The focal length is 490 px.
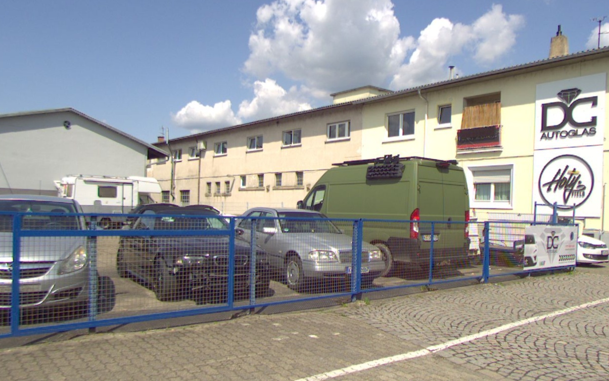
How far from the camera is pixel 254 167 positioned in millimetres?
34605

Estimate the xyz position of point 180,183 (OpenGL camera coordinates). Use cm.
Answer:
(-1080, 56, -4304)

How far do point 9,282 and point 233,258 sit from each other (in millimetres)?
2443

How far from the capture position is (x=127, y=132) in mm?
34034

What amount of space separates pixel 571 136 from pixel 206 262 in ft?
54.4

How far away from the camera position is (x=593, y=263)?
50.1 ft

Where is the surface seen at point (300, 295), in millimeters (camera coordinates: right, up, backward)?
(-77, -1648, -7968)

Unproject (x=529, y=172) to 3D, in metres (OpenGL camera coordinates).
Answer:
(9.05, 0.66, -19.77)

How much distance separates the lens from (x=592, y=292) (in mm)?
9346

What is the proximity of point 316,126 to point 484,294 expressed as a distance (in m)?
22.0

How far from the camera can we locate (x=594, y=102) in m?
18.1

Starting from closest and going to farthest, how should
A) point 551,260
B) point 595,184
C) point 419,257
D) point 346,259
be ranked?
point 346,259, point 419,257, point 551,260, point 595,184

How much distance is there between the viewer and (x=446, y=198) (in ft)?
35.3

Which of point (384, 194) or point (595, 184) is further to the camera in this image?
point (595, 184)

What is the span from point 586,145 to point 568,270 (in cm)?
705

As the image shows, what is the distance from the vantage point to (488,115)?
20984 mm

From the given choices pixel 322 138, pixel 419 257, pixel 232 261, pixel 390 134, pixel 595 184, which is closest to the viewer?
pixel 232 261

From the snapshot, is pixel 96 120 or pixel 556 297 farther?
pixel 96 120

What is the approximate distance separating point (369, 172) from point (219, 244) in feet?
18.8

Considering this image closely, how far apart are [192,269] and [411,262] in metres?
5.07

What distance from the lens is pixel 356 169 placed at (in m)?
11.7

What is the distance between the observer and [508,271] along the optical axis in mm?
12350

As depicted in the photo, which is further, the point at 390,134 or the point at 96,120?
the point at 96,120
